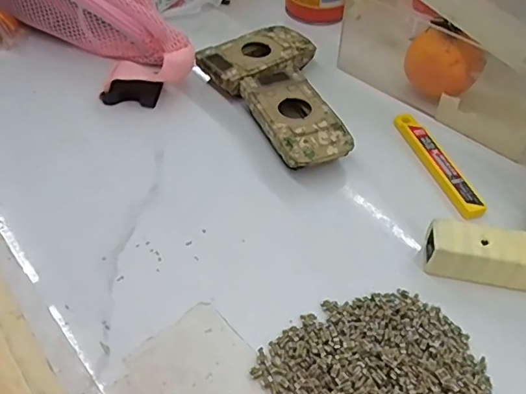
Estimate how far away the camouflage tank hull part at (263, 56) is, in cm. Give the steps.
Edge pixels: (210, 78), (311, 41)
Real size: about 9.1 cm
Apparent size = sqrt((311 - 210)^2 + (78 - 41)^2) = 108 px
Focal length: about 500 px
Depth = focal length * real size / apparent size = 500 * 9.1 / 108 = 42.1 cm
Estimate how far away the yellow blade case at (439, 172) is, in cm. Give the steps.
Edge pixels: (401, 114), (478, 217)
Real size: about 9.3 cm
Apparent size = sqrt((478 - 401)^2 + (217 - 114)^2) = 129 px
Depth = focal length * real size / apparent size = 500 * 9.3 / 129 = 36.0 cm
